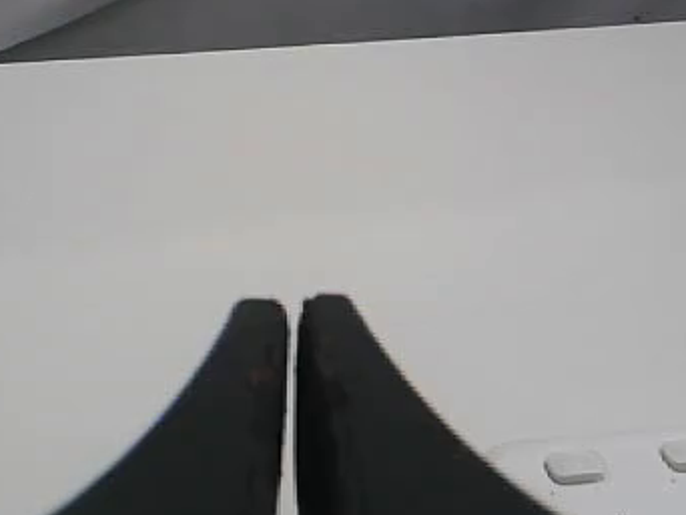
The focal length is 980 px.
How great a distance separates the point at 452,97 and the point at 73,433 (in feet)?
1.146

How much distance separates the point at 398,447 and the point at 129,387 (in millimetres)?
333

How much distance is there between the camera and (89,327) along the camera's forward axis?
42.8 centimetres

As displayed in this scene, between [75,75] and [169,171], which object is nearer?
[169,171]

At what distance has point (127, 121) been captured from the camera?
586 millimetres

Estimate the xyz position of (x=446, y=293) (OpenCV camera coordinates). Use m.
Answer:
(0.047, 0.016, 0.459)

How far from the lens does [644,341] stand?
0.439m

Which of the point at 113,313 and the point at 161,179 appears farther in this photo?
the point at 161,179

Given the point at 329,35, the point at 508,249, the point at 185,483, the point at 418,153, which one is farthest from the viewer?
the point at 329,35

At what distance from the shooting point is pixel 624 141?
0.592 meters

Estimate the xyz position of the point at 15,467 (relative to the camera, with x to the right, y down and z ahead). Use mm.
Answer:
(-118, 75, 363)

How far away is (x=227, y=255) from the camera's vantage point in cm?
47.5

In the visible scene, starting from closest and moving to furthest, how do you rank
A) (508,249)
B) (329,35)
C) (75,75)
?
(508,249), (75,75), (329,35)

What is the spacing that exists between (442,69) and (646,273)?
0.242 meters

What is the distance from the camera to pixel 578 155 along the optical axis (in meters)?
0.576

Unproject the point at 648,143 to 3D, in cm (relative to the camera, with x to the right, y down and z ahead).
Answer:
(18.0, -6.8, 59.2)

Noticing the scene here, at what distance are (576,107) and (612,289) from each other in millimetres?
194

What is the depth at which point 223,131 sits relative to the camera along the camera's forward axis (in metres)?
0.579

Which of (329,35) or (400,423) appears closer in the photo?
(400,423)

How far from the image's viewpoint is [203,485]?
74 millimetres

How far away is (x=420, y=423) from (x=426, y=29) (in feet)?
3.101

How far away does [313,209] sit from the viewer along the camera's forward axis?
0.514m

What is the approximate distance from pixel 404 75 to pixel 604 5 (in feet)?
1.571
